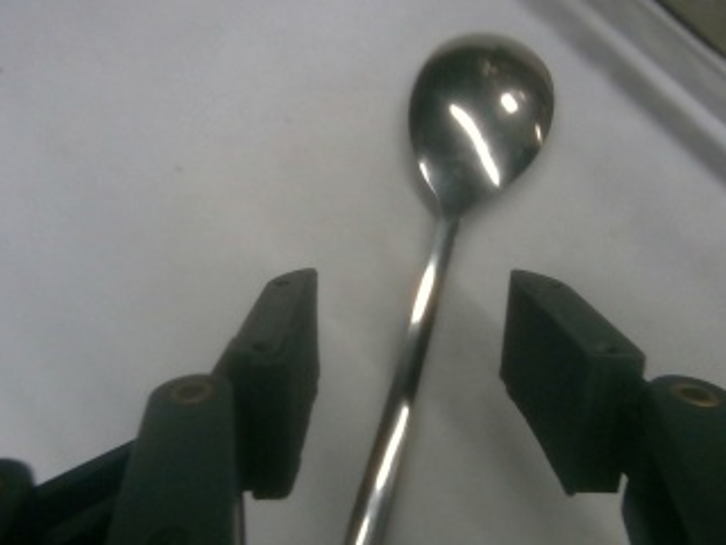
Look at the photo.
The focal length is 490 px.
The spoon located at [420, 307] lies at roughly 12.9 centimetres from the camera.
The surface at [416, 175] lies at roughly 13.4 centimetres from the camera.
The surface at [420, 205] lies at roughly 13.3 centimetres from the camera.
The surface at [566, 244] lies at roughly 12.8 centimetres from the camera.
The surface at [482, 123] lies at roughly 13.0 centimetres from the camera.
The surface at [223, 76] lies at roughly 14.2 centimetres from the camera.
